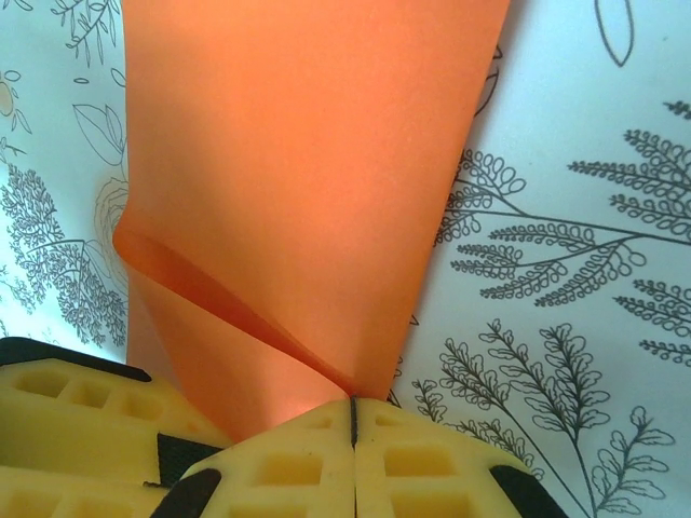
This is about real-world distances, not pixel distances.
distance from pixel 673,256 to pixel 102,423? Answer: 4.6 inches
Find the difference in distance from the camera, pixel 23,233 versus pixel 191,242. Answer: 2.3 inches
Camera distance of pixel 442,93? Answer: 2.7 inches
How much depth separates pixel 673,256 from pixel 460,339? Answer: 0.8 inches
What's nearer the camera in this picture, pixel 527,323 or pixel 102,423? Answer: pixel 527,323
